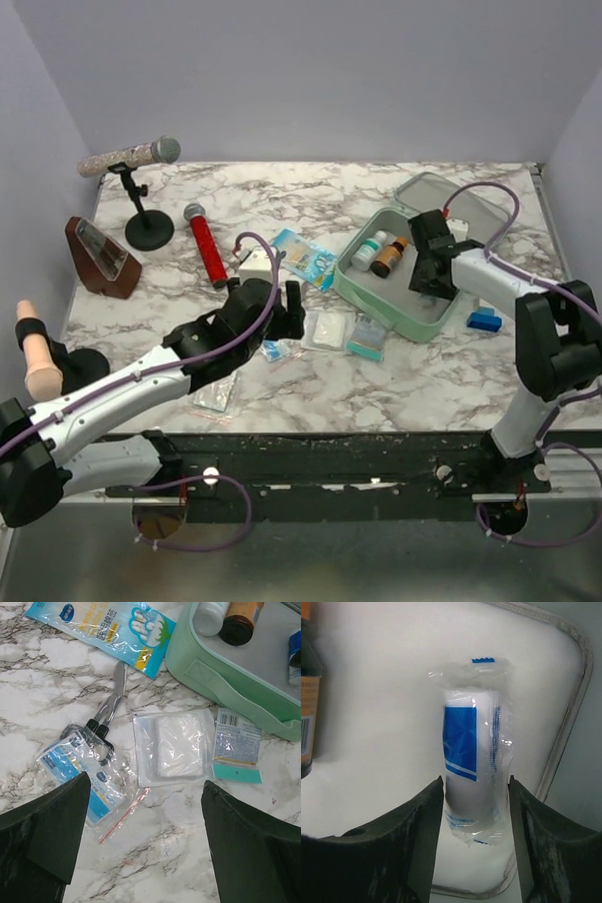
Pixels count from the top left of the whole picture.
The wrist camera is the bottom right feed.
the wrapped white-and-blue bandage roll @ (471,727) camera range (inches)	5
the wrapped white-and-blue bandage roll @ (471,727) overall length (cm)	11
